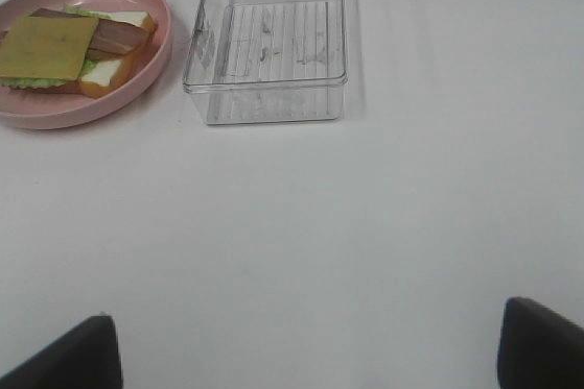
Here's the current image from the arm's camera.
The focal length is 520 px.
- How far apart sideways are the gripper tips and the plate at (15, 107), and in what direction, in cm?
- 24.6 centimeters to the left
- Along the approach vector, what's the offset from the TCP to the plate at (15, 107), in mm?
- approx. 374 millimeters
